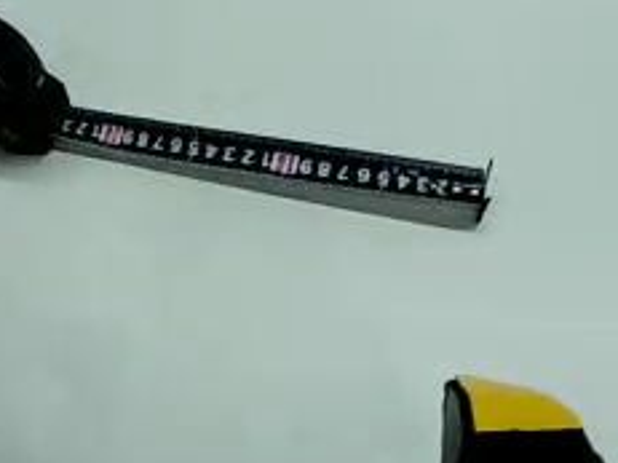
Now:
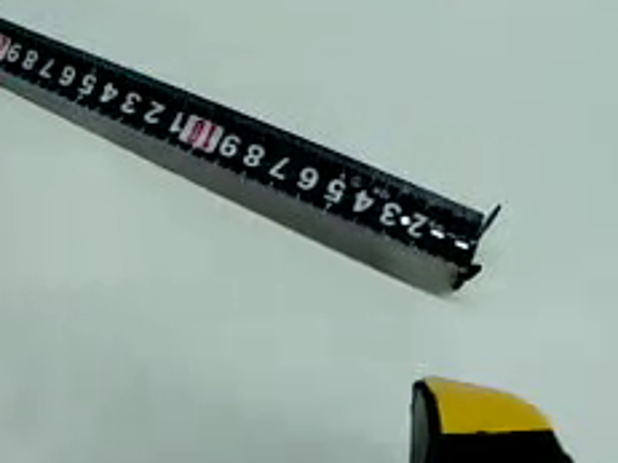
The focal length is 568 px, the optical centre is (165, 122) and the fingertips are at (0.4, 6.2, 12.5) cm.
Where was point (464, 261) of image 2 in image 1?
[479, 199]
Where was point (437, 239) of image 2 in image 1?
[457, 192]
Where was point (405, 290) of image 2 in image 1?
[436, 231]
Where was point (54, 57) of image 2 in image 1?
[162, 134]
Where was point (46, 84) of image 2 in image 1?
[161, 154]
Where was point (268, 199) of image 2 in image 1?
[339, 194]
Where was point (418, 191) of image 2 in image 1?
[437, 165]
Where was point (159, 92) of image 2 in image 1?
[248, 142]
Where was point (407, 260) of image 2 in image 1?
[439, 211]
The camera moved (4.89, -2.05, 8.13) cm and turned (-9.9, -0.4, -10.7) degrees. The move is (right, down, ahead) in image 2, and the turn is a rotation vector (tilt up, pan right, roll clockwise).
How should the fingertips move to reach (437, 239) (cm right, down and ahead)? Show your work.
Match in image 1: (457, 192)
Lens distortion: too large to triangulate
Depth by eye ~ 16.3 cm
Right of the camera ~ 8.6 cm
Down from the camera ~ 3.7 cm
From the fingertips = (right, down, depth) - fingertips = (8.6, 3.7, 16.3) - (0.4, 6.2, 12.5) = (8.2, -2.5, 3.8) cm
Between the fingers? no
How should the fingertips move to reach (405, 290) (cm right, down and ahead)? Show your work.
Match in image 1: (436, 231)
Lens distortion: too large to triangulate
Depth by eye ~ 16.9 cm
Right of the camera ~ 7.9 cm
Down from the camera ~ 5.5 cm
From the fingertips = (right, down, depth) - fingertips = (7.9, 5.5, 16.9) - (0.4, 6.2, 12.5) = (7.5, -0.7, 4.4) cm
Between the fingers? no
